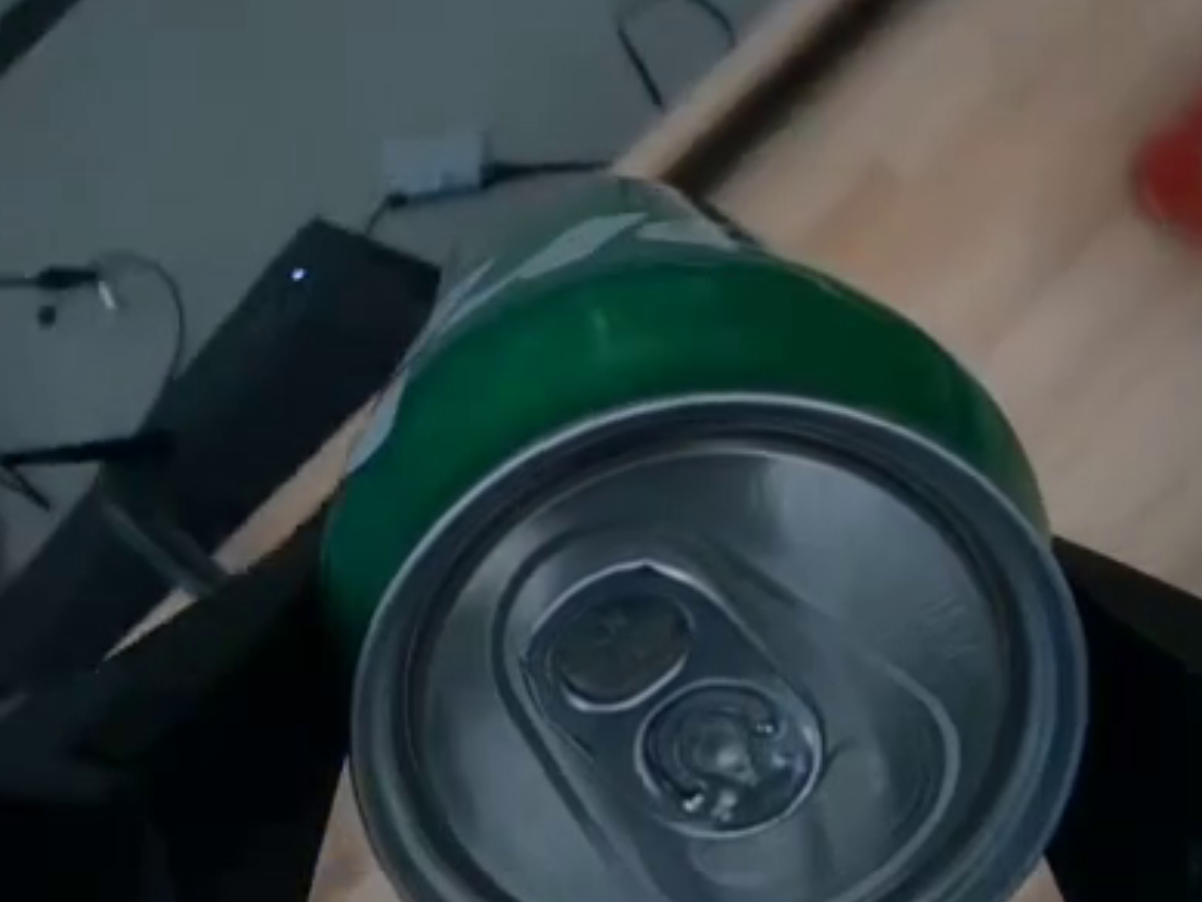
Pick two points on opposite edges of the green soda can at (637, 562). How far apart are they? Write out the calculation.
Physical span ~ 6.0 cm
Edges: (325, 562), (1055, 562)
Span in the image = 1055 - 325 = 730 px
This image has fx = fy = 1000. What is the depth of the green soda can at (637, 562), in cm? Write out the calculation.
Distance = focal length * physical span / span in the image = 1000 * 6.0 / 730 = 8.2 cm
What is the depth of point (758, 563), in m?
0.08
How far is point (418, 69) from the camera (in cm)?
137.7
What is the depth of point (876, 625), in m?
0.08
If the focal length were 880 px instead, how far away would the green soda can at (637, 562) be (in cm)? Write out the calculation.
Distance = focal length * physical span / span in the image = 880 * 6.0 / 730 = 7.2 cm
